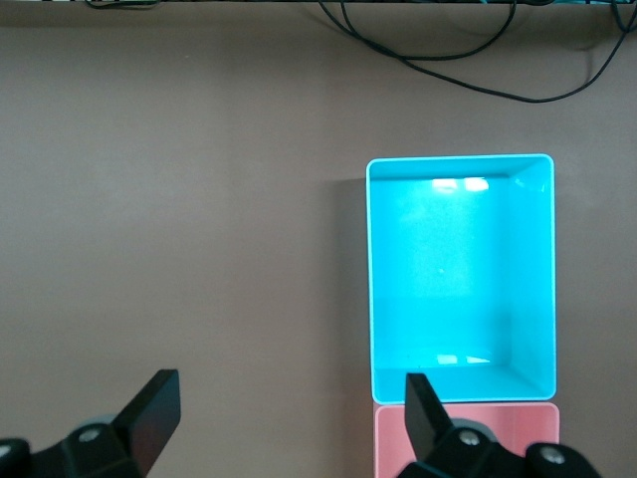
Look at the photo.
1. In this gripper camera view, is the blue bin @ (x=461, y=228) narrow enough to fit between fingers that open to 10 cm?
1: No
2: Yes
1
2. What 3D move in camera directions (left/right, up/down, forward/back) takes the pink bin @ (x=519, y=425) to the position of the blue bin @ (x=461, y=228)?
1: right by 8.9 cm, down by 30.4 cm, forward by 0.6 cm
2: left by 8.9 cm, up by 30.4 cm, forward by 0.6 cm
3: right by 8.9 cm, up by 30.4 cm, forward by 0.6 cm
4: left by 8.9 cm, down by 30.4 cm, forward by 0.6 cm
2
